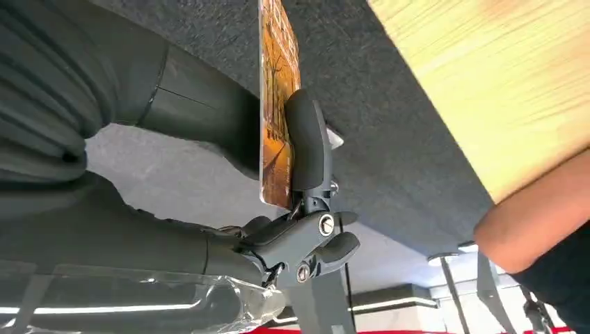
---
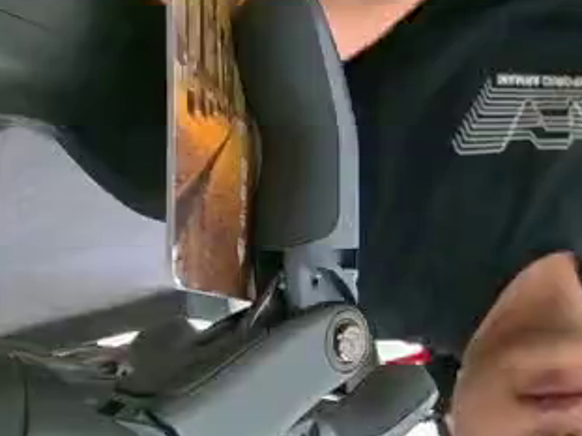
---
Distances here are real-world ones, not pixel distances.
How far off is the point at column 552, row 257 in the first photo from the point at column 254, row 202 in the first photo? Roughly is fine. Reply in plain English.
The point at column 552, row 257 in the first photo lies at a distance from the point at column 254, row 202 in the first photo of about 6ft.
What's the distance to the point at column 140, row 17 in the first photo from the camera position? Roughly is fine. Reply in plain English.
The point at column 140, row 17 in the first photo is at a depth of 3ft.
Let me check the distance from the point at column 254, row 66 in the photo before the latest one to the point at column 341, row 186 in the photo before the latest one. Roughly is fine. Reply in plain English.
A string stretched from the point at column 254, row 66 in the photo before the latest one to the point at column 341, row 186 in the photo before the latest one would measure 4ft.
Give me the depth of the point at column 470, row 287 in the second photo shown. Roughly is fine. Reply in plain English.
The point at column 470, row 287 in the second photo shown is at a depth of 2ft.
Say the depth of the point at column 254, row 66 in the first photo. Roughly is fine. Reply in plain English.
The picture puts the point at column 254, row 66 in the first photo at a depth of 4ft.
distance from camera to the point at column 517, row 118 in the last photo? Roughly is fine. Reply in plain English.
Relative to the camera, the point at column 517, row 118 in the last photo sits at a depth of 2ft.
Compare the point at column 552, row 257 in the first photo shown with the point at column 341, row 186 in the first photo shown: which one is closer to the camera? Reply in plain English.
The point at column 552, row 257 in the first photo shown and the point at column 341, row 186 in the first photo shown differ in depth, and the closer of them is the point at column 552, row 257 in the first photo shown.
